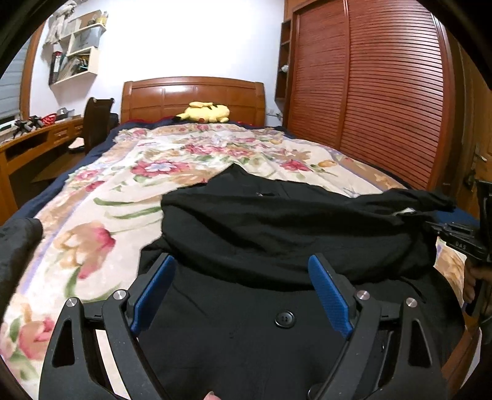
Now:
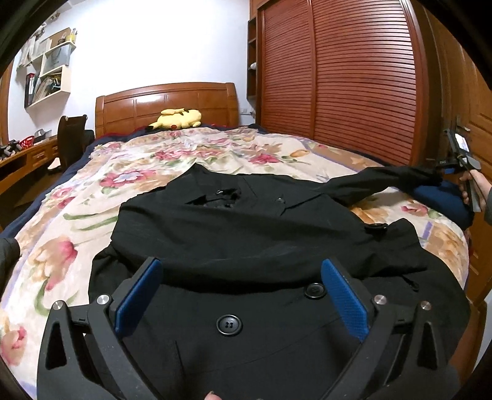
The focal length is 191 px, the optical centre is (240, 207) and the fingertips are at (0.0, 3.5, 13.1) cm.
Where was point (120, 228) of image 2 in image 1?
[171, 223]
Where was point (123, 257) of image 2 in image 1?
[178, 251]
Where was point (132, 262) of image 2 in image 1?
[189, 257]
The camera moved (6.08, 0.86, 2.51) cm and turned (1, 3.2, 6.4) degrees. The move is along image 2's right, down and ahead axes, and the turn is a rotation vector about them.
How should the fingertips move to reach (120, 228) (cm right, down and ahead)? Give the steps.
In image 1: (171, 223)
Lens distortion: too large to triangulate
Depth by eye ~ 23.9 cm
Right of the camera ~ -17.6 cm
Down from the camera ~ 3.1 cm
From the fingertips = (right, down, depth) - fingertips = (-17.6, 3.1, 23.9) - (0.0, 3.5, 13.1) = (-17.6, -0.4, 10.8) cm
Between the fingers? no
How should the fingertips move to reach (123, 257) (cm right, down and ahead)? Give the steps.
In image 1: (178, 251)
Lens distortion: too large to triangulate
Depth by eye ~ 20.3 cm
Right of the camera ~ -14.9 cm
Down from the camera ~ 6.3 cm
From the fingertips = (right, down, depth) - fingertips = (-14.9, 6.3, 20.3) - (0.0, 3.5, 13.1) = (-14.9, 2.8, 7.2) cm
Between the fingers? no
